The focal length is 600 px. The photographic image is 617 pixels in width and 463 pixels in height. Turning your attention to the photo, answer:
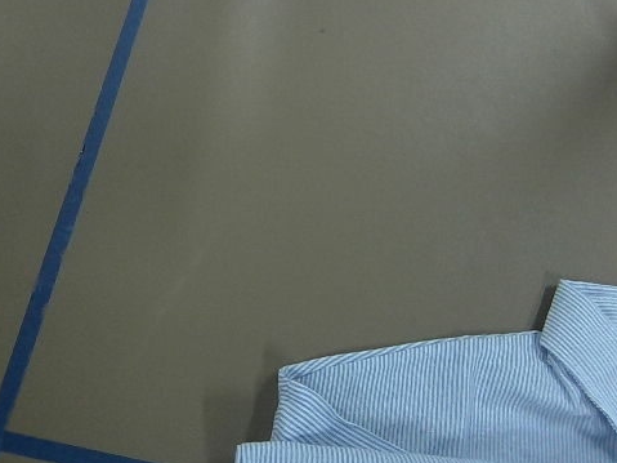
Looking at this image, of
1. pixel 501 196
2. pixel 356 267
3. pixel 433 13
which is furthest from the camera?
pixel 433 13

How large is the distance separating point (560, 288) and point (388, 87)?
164 mm

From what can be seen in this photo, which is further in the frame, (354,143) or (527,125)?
(527,125)

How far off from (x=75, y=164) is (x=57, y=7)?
4.17 inches

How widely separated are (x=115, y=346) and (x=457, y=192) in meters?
0.22

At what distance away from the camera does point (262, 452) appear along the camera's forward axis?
27.9 centimetres

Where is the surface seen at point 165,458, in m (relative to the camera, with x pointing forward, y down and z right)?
(0.312, 0.118, -0.075)

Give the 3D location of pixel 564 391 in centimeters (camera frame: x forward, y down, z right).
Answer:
(35.7, 9.2, 14.7)

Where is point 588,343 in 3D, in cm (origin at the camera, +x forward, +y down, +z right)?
(36.0, 6.5, 16.2)

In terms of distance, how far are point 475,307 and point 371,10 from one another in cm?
20.6

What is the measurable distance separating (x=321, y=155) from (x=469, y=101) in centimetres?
10.9

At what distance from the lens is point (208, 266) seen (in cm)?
34.1

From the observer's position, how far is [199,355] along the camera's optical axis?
1.077 ft

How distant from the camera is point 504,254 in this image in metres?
0.38

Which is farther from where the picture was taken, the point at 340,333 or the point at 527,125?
the point at 527,125

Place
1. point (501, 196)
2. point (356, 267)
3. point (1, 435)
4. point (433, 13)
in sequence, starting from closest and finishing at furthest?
point (1, 435) → point (356, 267) → point (501, 196) → point (433, 13)

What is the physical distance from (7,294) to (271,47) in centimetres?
21.8

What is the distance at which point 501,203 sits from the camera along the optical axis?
0.39 metres

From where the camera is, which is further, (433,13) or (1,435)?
(433,13)

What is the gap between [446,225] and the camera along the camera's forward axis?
0.38 m

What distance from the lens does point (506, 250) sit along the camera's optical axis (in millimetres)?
378

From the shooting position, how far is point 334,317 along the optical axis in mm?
348

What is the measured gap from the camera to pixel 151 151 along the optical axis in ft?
1.15
